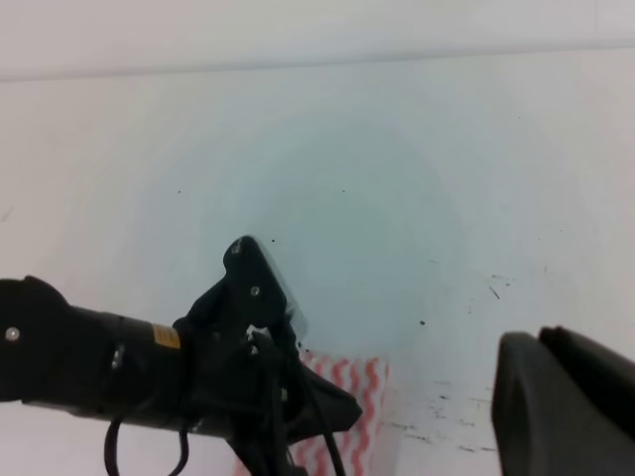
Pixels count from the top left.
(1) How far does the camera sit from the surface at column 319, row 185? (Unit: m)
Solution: 0.607 metres.
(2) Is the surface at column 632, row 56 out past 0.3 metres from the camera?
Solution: Yes.
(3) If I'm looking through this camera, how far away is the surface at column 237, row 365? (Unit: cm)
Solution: 33.9 centimetres.
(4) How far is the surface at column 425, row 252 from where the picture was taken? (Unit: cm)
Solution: 52.0 centimetres.
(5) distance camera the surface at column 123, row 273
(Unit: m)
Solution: 0.611 metres.
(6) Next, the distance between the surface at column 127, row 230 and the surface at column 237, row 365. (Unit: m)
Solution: 0.358 metres.
